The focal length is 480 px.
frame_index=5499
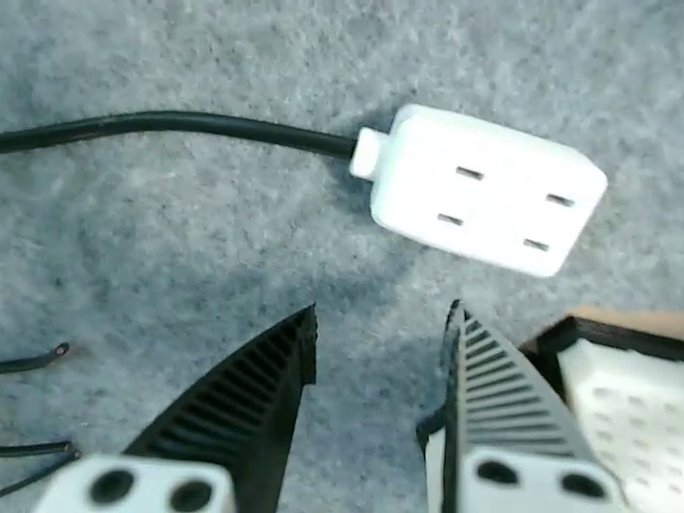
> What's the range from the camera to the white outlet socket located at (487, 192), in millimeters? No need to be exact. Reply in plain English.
I'd estimate 142 millimetres.
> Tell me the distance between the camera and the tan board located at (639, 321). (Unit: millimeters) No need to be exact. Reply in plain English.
I'd say 176 millimetres.
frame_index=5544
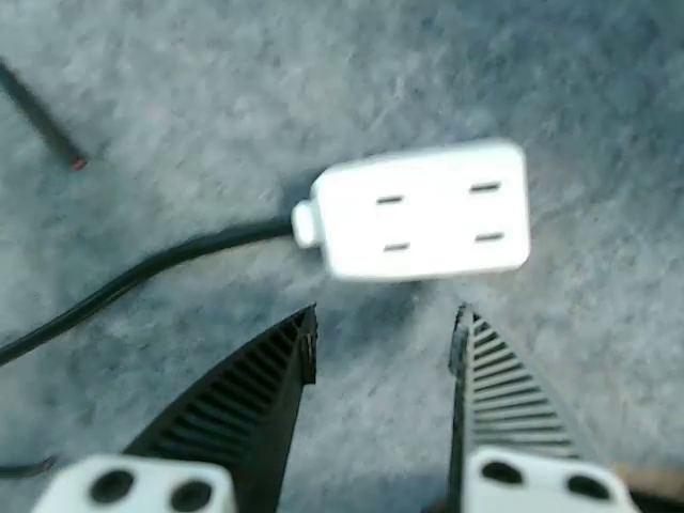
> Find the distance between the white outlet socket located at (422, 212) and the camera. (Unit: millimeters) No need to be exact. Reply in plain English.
About 142 millimetres.
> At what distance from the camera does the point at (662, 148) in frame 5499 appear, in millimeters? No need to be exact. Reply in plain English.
About 150 millimetres from the camera.
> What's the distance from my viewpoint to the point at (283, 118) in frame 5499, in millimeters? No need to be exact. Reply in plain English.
Roughly 158 millimetres.
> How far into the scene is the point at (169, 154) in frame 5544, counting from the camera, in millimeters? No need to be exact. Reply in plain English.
165 millimetres, roughly.
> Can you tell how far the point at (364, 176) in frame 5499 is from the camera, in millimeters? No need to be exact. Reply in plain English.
About 151 millimetres.
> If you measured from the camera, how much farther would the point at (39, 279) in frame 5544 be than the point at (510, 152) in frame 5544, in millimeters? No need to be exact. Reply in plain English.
My estimate is 69 millimetres.
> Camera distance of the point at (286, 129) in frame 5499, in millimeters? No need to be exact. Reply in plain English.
Depth: 154 millimetres.
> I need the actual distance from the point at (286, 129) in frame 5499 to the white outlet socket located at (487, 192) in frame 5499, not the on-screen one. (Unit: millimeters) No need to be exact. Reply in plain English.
65 millimetres
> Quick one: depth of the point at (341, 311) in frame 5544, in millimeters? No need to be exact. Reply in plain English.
I'd say 162 millimetres.
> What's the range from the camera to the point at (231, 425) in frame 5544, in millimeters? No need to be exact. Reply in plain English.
91 millimetres from the camera.
